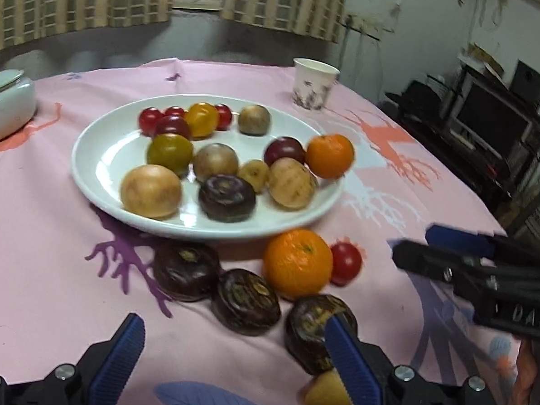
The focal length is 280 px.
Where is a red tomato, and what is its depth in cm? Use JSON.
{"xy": [346, 263], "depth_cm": 18.0}
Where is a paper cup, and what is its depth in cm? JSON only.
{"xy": [313, 84], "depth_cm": 36.3}
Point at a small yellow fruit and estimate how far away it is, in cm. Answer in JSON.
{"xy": [325, 396], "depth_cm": 12.1}
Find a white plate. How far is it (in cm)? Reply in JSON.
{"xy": [98, 172], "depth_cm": 22.4}
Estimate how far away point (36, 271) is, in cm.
16.2
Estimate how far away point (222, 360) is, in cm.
14.7
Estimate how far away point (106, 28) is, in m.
0.68
